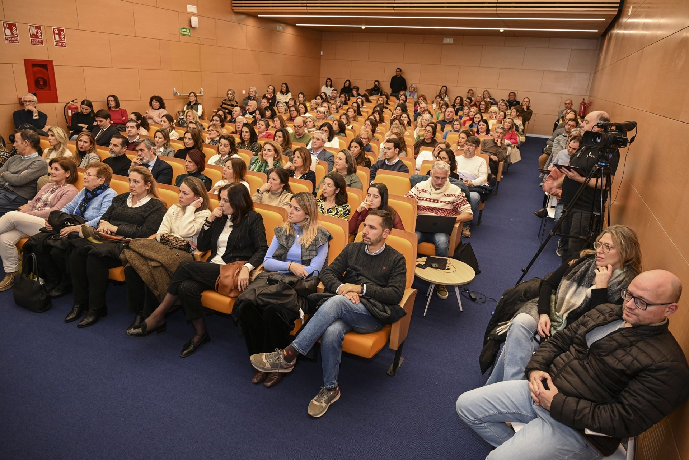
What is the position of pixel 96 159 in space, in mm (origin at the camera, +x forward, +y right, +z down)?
(4840, -2881, -823)

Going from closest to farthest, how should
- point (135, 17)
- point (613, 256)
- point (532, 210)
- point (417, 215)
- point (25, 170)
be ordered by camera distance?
point (613, 256) < point (417, 215) < point (25, 170) < point (532, 210) < point (135, 17)

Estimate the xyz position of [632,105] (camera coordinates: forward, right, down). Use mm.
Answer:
(4410, 3047, -1312)

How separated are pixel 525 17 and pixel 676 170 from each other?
789cm

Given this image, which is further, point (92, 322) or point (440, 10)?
point (440, 10)

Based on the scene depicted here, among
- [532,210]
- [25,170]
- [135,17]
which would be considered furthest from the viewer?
[135,17]

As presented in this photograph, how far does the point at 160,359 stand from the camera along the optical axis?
292 centimetres

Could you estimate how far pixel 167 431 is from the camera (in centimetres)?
234

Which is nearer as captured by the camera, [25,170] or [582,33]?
[25,170]

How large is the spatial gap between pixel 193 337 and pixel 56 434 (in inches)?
38.6

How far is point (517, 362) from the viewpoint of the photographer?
7.38 ft

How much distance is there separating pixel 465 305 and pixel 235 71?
32.8 feet

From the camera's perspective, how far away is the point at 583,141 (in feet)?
10.3

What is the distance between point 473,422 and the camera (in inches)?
82.8

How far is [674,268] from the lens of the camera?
2.08 m

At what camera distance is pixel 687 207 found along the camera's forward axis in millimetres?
2045

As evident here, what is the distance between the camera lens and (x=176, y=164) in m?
4.86

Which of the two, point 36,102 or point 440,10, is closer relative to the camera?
point 36,102

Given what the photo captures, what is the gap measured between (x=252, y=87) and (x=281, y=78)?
2327 millimetres

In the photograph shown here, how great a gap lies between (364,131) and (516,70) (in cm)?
972

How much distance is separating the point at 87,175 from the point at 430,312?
10.6ft

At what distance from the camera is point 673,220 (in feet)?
7.26

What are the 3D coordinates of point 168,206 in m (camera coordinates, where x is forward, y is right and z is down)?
(3.83, -1.62, -0.21)
